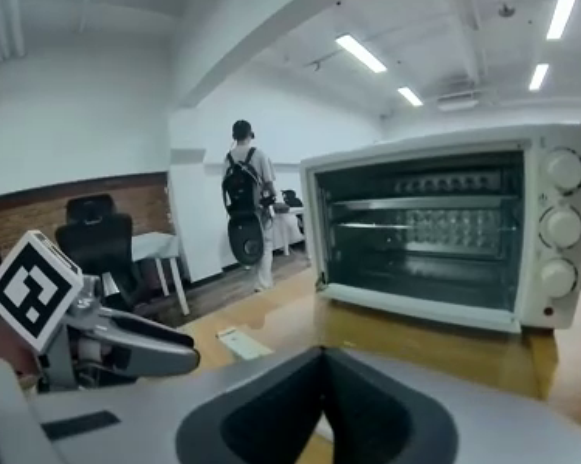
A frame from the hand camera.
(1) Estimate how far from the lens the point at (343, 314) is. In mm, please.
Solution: 378 mm.
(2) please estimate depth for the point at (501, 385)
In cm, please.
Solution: 15.2 cm, roughly.
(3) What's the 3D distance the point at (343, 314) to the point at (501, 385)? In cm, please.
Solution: I'd say 25.6 cm.
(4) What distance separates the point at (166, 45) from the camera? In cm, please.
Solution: 233.1 cm, roughly.
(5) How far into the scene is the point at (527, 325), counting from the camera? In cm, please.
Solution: The point at (527, 325) sits about 19.1 cm away.
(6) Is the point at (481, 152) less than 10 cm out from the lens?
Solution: no
